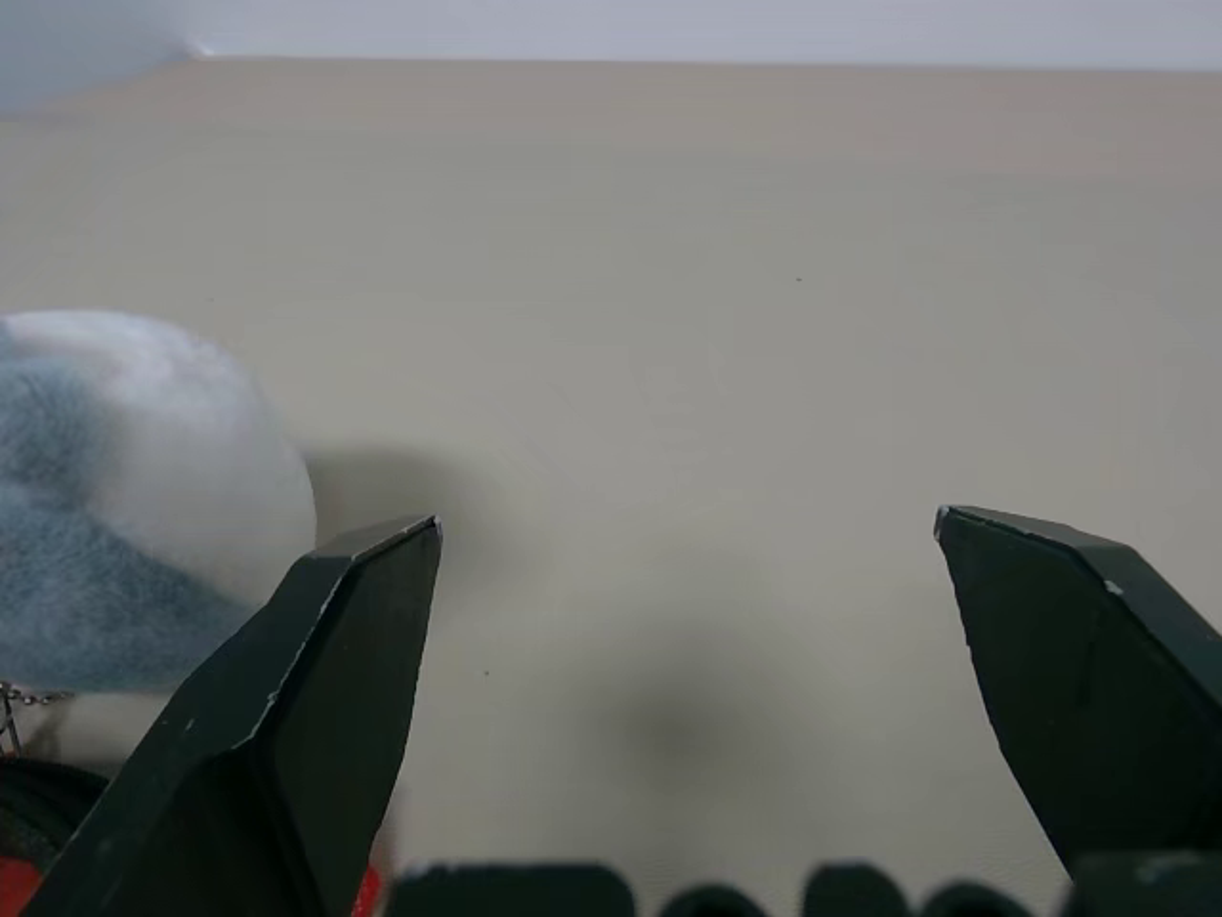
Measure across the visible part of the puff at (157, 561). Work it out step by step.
Actual size ≈ 6.8 cm
Edges: (157, 321), (157, 692)
Apparent size = 692 - 321 = 371 px
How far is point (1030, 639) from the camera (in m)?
0.081
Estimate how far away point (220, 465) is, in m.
0.133
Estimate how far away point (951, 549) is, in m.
0.098
